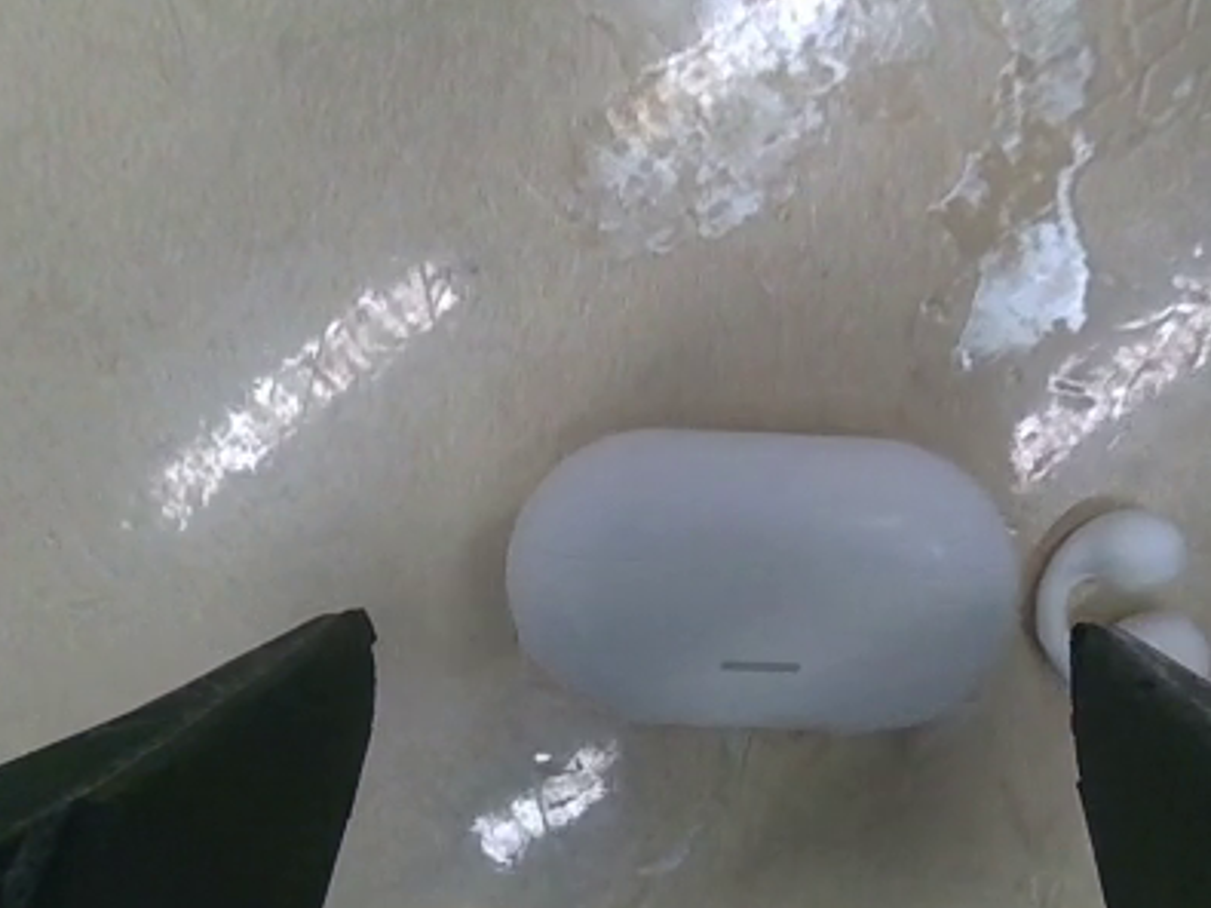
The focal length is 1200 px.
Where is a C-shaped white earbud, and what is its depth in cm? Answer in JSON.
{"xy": [1126, 553], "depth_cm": 16.7}
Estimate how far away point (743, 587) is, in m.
0.152
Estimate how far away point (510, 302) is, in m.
0.168
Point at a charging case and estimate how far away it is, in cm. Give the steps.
Position in the image: (697, 578)
Endpoints: (506, 570), (1015, 591)
Apparent size = √((1015 - 506)² + (591 - 570)²) = 509 px
Actual size ≈ 6.6 cm
Distance = focal length × actual size / apparent size = 1200 × 6.6 / 509 = 15.6 cm
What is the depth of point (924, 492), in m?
0.154
